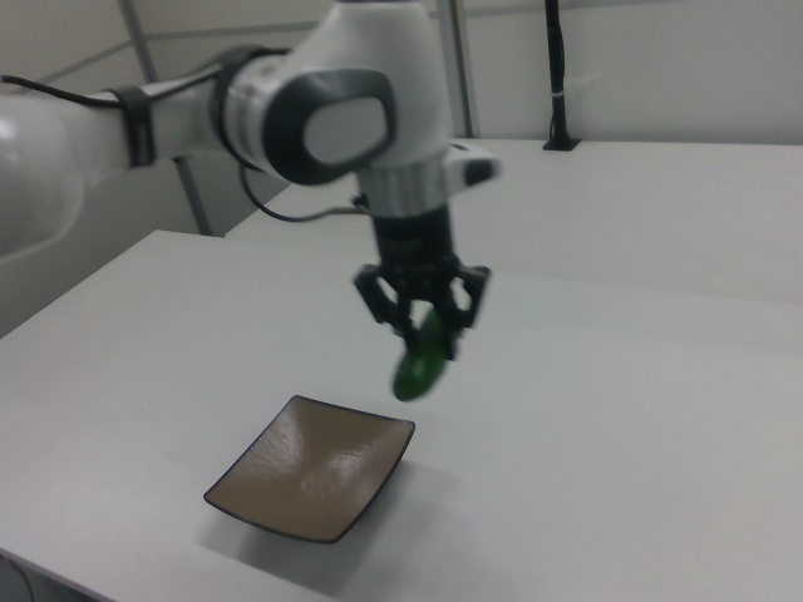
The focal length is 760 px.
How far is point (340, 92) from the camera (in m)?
0.564
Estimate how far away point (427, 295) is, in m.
0.740
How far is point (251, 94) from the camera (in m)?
0.577
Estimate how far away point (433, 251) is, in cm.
69.2
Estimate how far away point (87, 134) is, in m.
0.558
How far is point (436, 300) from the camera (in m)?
0.732
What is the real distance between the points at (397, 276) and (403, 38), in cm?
23.2
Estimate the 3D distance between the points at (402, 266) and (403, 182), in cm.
8.7
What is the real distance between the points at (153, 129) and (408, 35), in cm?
21.7
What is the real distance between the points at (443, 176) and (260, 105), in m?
0.176
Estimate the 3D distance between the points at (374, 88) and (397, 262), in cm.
17.4
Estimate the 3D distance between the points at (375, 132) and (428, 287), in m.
0.184
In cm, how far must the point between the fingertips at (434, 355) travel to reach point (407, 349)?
3.0
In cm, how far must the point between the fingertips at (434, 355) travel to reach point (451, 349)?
3.1
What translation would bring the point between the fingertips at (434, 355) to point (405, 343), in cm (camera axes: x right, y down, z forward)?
-3.0, -1.4, -1.1
